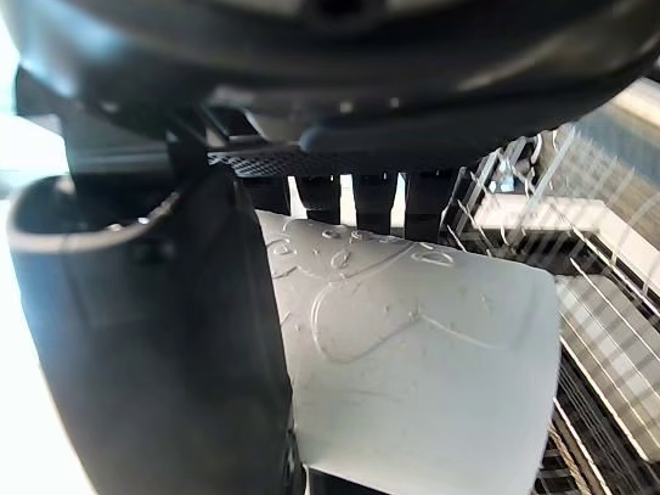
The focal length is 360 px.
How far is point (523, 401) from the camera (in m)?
0.07
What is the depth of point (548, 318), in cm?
8.0
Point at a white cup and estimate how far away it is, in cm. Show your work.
Pixel: (424, 369)
Edge pixels: (369, 487), (419, 243)
Span in pixels = √((419 - 369)² + (487 - 243)²) = 249 px
Real span ≈ 5.8 cm
Distance from the camera = focal length · real span / span in pixels = 360 · 5.8 / 249 = 8.4 cm
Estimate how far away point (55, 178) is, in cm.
4.8
